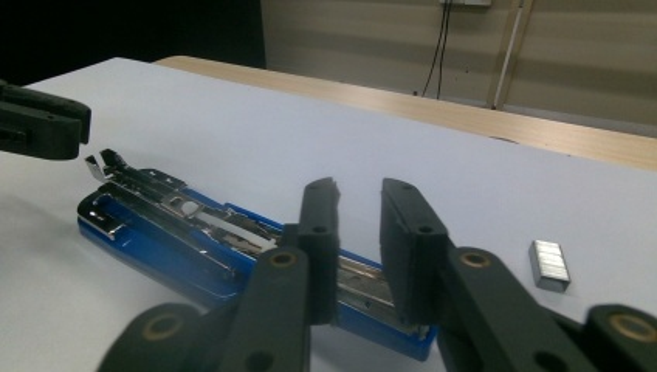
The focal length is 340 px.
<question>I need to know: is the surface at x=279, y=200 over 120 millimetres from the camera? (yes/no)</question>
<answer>Yes</answer>
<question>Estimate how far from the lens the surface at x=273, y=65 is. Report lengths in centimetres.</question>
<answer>164.7 centimetres</answer>
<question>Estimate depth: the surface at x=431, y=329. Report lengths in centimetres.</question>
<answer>11.2 centimetres</answer>
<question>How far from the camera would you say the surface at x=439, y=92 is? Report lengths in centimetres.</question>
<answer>135.4 centimetres</answer>
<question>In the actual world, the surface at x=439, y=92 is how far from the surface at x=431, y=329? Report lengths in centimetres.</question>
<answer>137.6 centimetres</answer>
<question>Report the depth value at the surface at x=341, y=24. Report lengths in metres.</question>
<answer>1.377 metres</answer>
